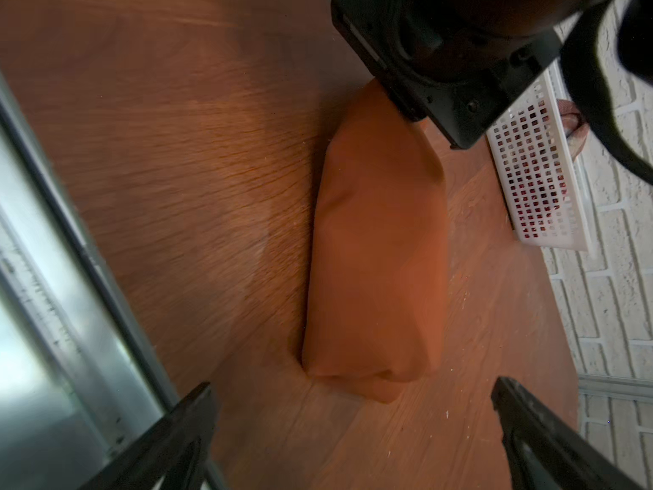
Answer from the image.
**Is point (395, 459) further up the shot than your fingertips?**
No.

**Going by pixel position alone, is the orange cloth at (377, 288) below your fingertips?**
No.

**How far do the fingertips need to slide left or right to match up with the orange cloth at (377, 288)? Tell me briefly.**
For the orange cloth at (377, 288): 6 millimeters right.

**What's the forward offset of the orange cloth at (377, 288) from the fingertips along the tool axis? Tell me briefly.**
That'd be 59 millimeters.

